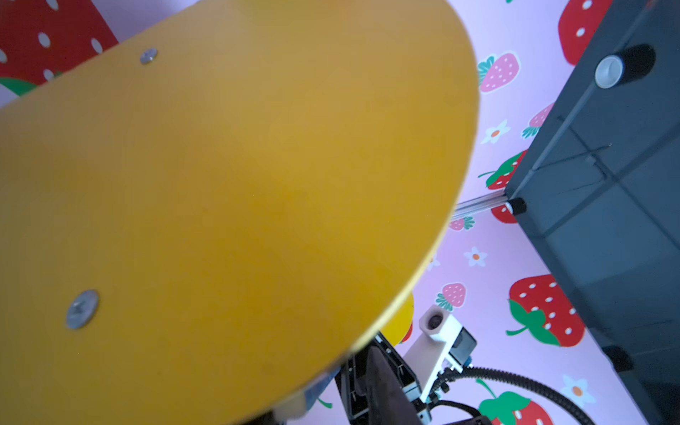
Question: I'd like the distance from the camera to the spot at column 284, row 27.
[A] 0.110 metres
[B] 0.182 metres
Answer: A

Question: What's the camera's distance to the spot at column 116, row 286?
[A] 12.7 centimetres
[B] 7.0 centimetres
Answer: B

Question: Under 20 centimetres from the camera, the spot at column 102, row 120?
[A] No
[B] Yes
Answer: B

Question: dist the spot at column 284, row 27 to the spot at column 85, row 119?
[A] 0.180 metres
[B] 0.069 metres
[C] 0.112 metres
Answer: C

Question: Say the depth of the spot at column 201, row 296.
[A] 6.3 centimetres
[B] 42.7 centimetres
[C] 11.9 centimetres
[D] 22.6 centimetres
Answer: A

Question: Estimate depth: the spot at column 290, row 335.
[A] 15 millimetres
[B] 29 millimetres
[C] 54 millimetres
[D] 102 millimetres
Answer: C

